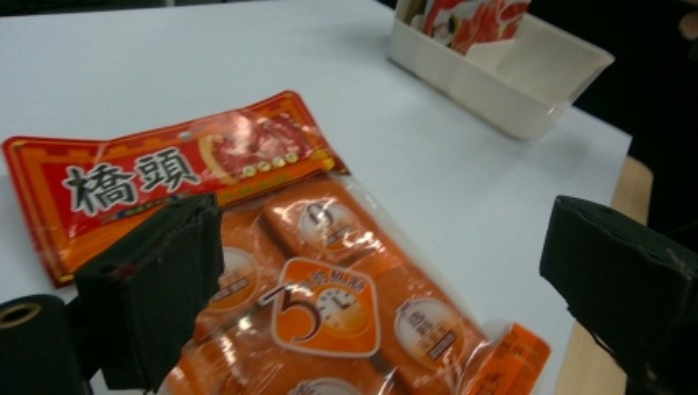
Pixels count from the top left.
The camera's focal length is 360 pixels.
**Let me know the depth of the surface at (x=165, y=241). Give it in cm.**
I'd estimate 6.8 cm.

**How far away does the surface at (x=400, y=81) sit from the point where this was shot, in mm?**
428 mm, roughly.

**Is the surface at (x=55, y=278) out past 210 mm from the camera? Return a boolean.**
False

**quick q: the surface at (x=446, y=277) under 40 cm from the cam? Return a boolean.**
True

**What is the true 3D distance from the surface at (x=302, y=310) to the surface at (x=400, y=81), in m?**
roughly 0.339 m

